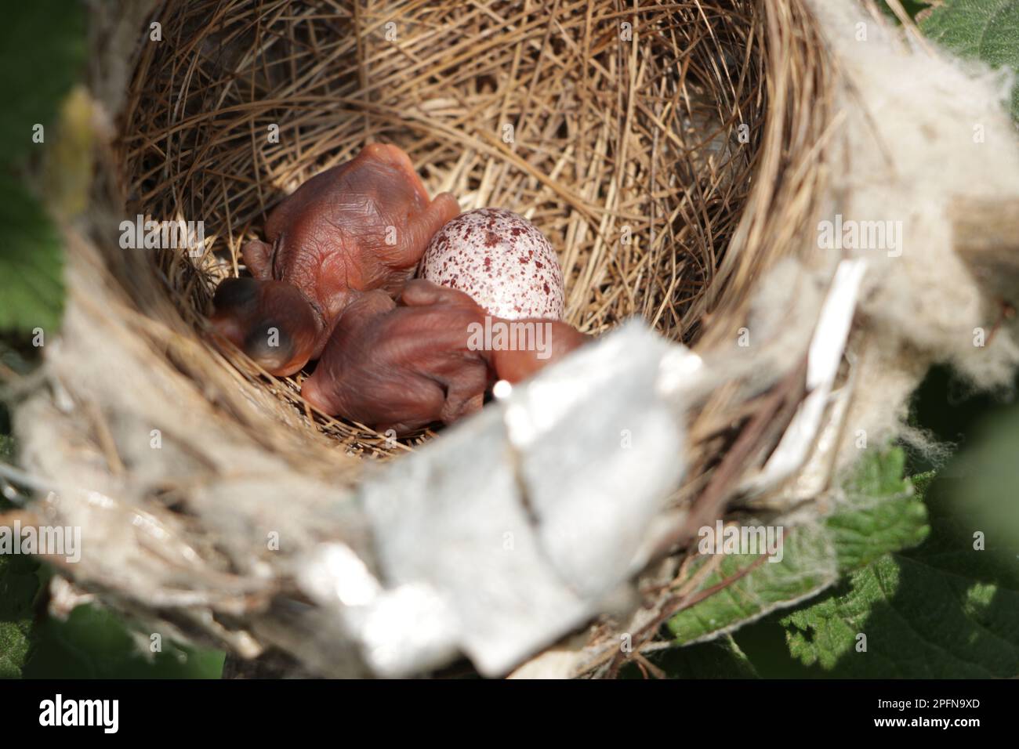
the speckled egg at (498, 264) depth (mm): 154
